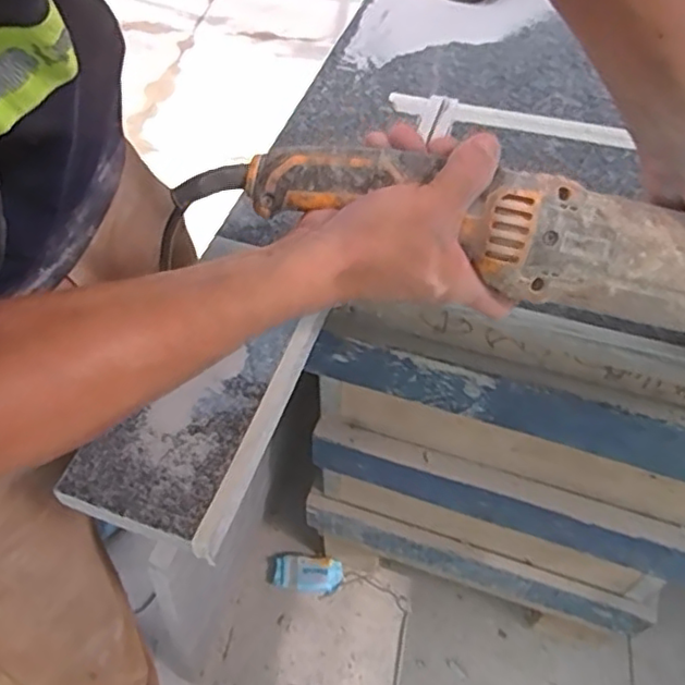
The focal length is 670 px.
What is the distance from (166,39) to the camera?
201.2cm

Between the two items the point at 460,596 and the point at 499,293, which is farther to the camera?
the point at 460,596

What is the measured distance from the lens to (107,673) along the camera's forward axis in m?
0.611

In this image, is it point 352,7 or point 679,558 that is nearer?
point 679,558

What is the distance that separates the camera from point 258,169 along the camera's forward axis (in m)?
0.357

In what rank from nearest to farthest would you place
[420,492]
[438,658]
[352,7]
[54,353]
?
[54,353] → [420,492] → [438,658] → [352,7]

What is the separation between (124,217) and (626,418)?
1.459ft

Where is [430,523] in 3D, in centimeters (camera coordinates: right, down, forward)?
(11.5, 23.8, 88.9)

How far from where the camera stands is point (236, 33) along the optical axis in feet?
6.639

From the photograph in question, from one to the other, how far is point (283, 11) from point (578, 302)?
2.065 metres

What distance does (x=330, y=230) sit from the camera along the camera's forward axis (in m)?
0.343

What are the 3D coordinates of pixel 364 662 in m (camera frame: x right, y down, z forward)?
(0.031, 0.481, 1.008)

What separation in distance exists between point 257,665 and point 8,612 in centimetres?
58.1

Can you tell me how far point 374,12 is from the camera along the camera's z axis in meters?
0.691

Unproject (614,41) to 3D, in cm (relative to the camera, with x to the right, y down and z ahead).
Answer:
(12.6, -14.1, 32.0)

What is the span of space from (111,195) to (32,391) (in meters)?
0.297

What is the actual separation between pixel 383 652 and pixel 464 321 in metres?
0.675

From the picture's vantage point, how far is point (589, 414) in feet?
1.801

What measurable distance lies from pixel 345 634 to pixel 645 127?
895 millimetres

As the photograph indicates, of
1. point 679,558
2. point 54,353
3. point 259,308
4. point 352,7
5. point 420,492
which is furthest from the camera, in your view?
point 352,7

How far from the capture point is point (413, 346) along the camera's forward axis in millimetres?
573

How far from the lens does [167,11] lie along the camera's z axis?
82.07 inches

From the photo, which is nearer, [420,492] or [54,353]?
[54,353]
